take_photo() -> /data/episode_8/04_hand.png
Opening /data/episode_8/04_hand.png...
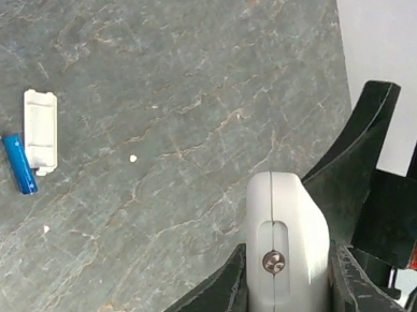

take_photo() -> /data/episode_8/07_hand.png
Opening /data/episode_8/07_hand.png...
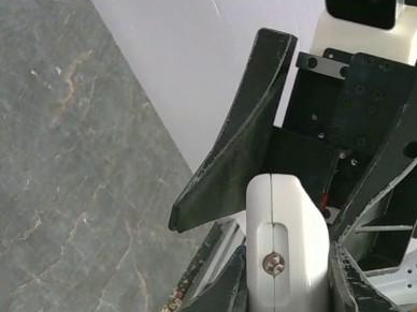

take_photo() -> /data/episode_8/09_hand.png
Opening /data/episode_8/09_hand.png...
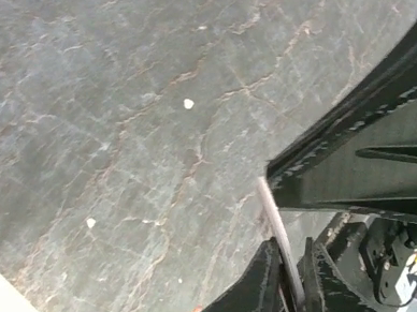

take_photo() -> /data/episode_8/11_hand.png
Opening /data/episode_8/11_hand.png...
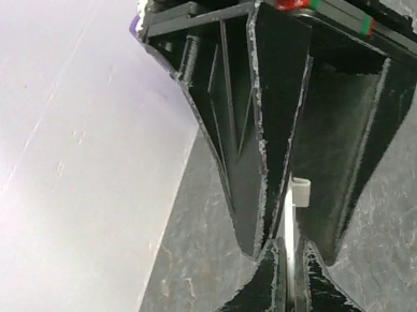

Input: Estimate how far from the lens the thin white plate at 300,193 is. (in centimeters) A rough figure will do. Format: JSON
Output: {"result_cm": 17}
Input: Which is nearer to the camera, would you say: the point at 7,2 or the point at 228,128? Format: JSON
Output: {"result": "point at 228,128"}
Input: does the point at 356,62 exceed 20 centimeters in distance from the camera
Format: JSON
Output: {"result": false}
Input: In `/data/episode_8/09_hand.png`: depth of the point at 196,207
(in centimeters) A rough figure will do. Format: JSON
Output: {"result_cm": 30}
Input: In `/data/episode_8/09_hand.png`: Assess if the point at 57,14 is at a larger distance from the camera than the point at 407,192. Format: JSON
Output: {"result": true}
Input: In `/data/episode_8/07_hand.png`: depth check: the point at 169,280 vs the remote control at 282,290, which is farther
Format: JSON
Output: {"result": "point at 169,280"}
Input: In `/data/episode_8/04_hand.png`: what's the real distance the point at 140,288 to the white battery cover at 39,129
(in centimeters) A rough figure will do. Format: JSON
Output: {"result_cm": 17}
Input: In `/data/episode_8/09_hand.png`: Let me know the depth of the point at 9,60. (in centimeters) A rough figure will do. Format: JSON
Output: {"result_cm": 24}
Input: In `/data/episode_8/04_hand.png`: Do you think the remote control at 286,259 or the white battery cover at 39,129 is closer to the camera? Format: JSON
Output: {"result": "remote control"}
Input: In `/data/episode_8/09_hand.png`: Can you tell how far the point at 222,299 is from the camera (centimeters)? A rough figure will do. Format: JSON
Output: {"result_cm": 10}
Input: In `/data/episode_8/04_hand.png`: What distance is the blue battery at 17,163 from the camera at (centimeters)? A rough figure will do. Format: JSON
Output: {"result_cm": 35}
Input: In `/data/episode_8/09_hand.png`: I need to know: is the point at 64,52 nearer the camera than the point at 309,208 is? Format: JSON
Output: {"result": false}
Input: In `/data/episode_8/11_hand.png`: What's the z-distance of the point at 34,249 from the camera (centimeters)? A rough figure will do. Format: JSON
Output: {"result_cm": 66}
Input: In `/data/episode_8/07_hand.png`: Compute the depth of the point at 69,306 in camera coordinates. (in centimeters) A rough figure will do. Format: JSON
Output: {"result_cm": 48}
